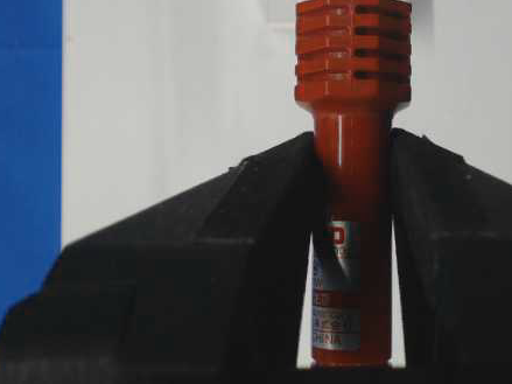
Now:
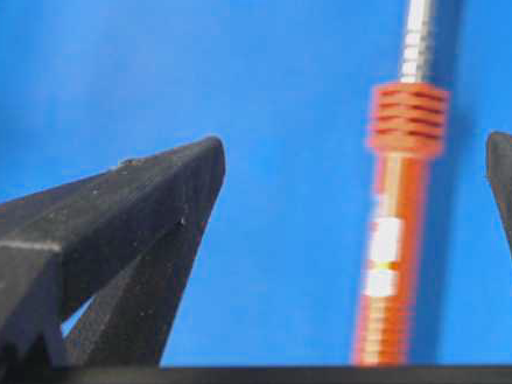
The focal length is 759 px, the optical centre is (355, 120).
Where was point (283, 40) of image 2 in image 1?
out of view
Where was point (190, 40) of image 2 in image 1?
out of view
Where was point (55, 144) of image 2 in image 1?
out of view
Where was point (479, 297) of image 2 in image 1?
out of view
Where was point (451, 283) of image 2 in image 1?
out of view
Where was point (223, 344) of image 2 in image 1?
out of view
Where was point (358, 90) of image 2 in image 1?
out of view
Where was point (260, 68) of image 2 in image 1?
out of view
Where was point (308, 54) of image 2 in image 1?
out of view
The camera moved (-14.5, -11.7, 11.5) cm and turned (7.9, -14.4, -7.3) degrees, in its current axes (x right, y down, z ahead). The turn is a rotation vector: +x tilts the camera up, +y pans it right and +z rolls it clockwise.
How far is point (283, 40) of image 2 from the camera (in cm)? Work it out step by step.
Same point in image 1: out of view, so can't triangulate
Depth ≈ 30.0 cm
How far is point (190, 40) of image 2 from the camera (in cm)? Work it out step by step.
Same point in image 1: out of view, so can't triangulate
Depth ≈ 30.9 cm
